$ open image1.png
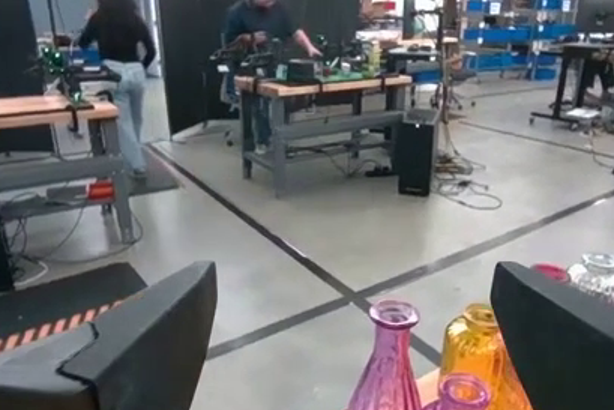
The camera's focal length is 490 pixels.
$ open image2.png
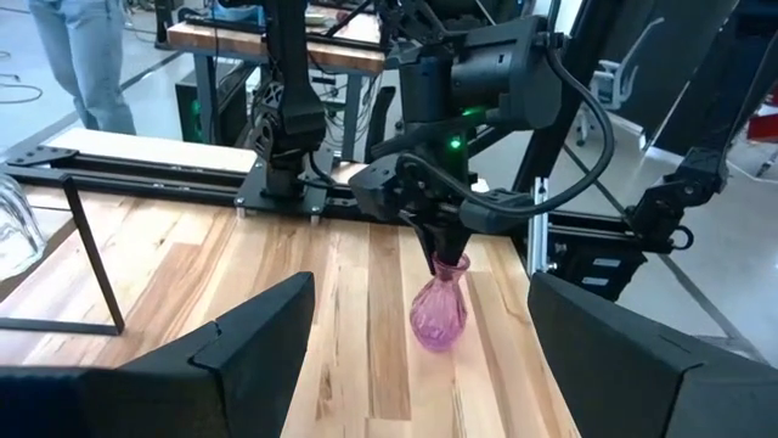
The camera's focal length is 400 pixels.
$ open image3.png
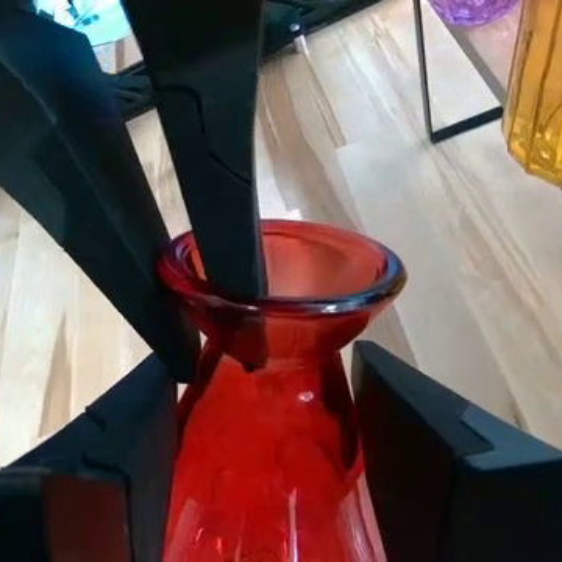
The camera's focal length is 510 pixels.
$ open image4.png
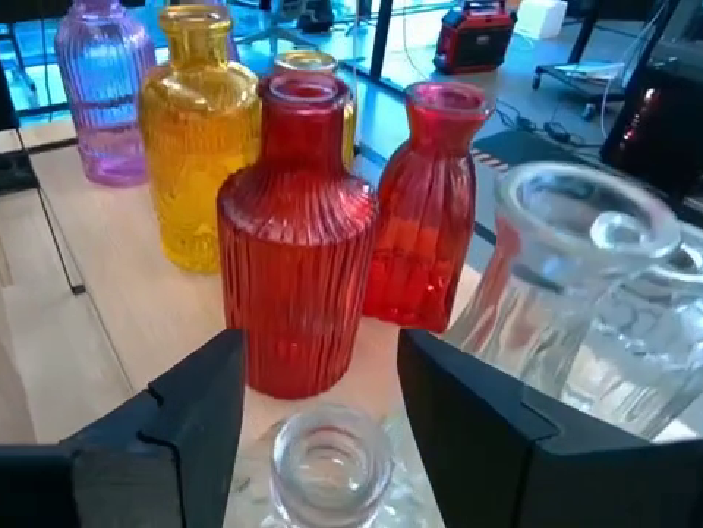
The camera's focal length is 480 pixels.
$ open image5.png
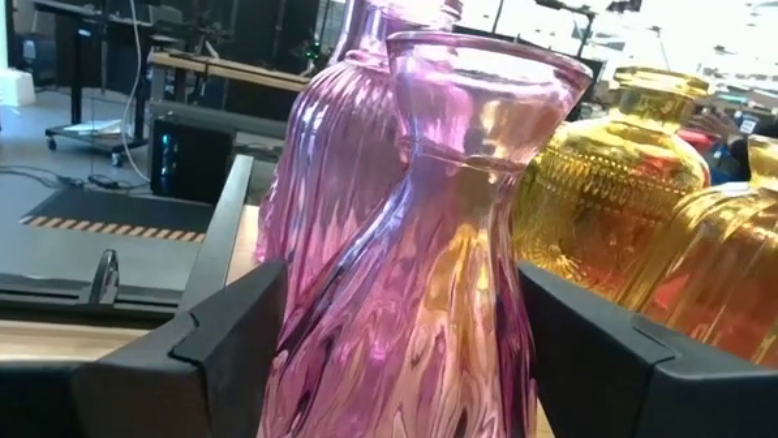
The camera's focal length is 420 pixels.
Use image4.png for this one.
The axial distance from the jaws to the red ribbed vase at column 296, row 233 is 5.5 cm.
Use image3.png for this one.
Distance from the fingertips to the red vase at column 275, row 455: 2.1 cm.
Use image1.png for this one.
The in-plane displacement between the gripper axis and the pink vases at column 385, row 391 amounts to 3.7 cm right and 18.8 cm down.
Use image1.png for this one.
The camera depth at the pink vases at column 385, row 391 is 34.1 cm.
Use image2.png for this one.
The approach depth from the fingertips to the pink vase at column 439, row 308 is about 25.2 cm.
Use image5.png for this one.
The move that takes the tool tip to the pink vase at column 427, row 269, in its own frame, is 0.3 cm right, 1.4 cm up and 2.0 cm back.
